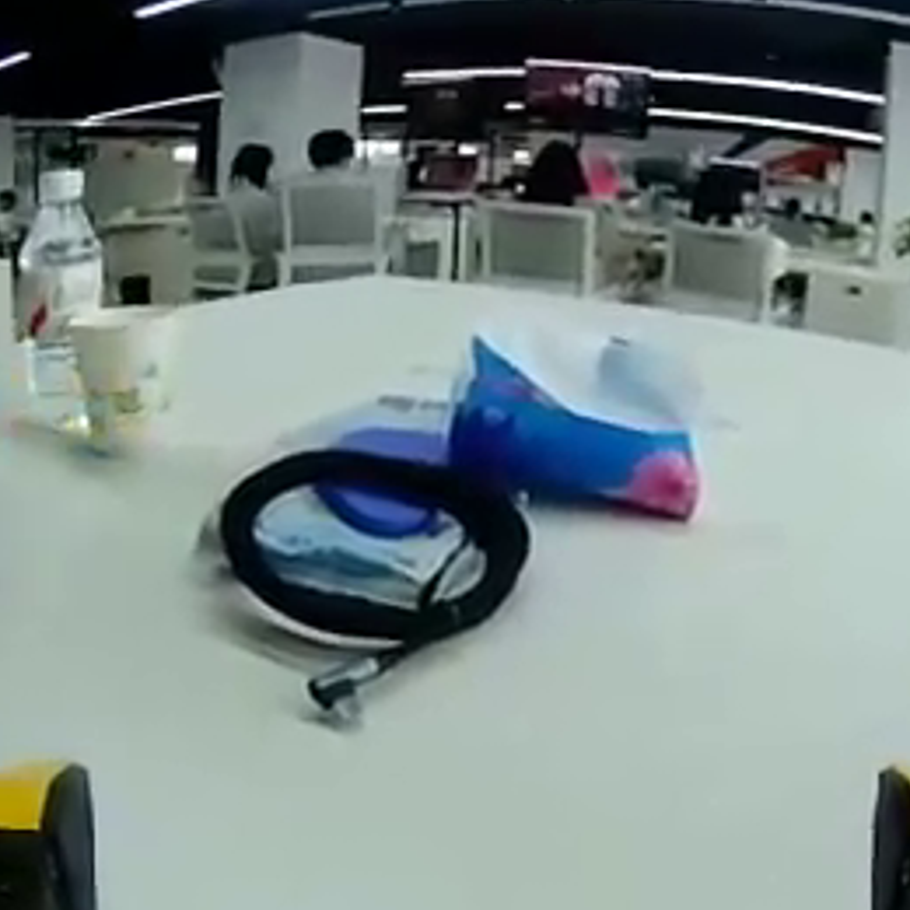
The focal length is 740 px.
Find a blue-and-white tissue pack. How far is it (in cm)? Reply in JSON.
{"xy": [579, 418], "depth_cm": 38.3}
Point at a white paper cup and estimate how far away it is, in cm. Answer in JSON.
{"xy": [127, 348], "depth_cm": 41.8}
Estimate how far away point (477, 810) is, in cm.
19.1
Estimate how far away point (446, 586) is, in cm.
29.9
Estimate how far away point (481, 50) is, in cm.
471.8
